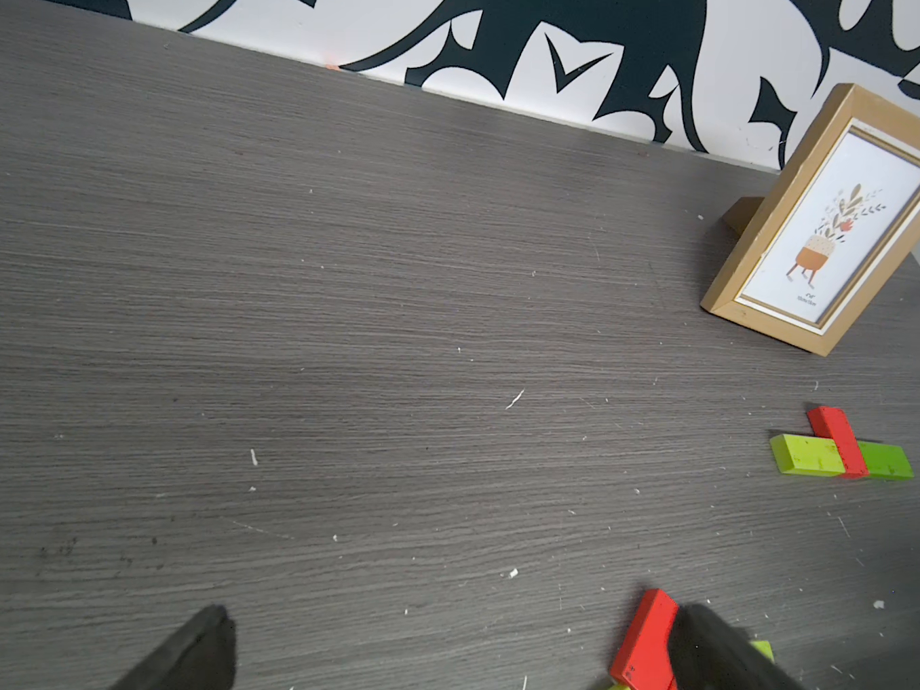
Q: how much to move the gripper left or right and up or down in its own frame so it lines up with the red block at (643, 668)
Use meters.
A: right: 0.120, down: 0.183
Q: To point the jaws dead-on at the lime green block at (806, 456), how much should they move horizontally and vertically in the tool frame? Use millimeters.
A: right: 312, down: 146
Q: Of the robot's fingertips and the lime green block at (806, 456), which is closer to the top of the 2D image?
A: the lime green block at (806, 456)
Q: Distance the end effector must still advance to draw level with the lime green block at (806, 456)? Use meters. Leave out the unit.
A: 0.258
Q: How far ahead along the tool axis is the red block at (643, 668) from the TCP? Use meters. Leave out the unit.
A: 0.108
